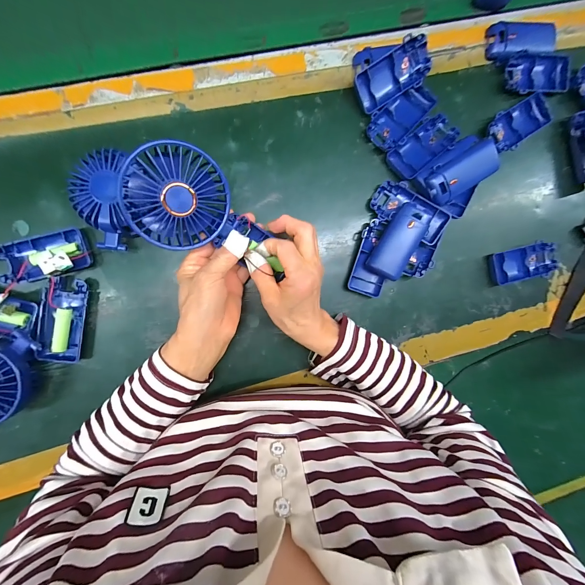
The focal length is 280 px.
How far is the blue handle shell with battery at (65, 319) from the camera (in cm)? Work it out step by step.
Endpoints: (67, 276), (56, 362)
Actual size ≈ 9.7 cm
Size in the image = √((67 - 56)² + (362 - 276)²) = 87 px
Distance from the camera = focal length · actual size / size in the image = 280 · 9.7 / 87 = 31.2 cm
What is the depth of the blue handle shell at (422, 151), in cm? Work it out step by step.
Endpoints: (391, 170), (448, 124)
Actual size ≈ 9.3 cm
Size in the image = √((448 - 391)² + (170 - 124)²) = 73 px
Distance from the camera = focal length · actual size / size in the image = 280 · 9.3 / 73 = 35.7 cm
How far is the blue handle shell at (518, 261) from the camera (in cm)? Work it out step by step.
Endpoints: (488, 271), (555, 256)
Actual size ≈ 9.4 cm
Size in the image = √((555 - 488)² + (271 - 256)²) = 69 px
Distance from the camera = focal length · actual size / size in the image = 280 · 9.4 / 69 = 38.1 cm
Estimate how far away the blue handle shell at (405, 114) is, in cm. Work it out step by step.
Endpoints: (370, 141), (428, 90)
Actual size ≈ 9.6 cm
Size in the image = √((428 - 370)² + (141 - 90)²) = 77 px
Distance from the camera = focal length · actual size / size in the image = 280 · 9.6 / 77 = 34.9 cm
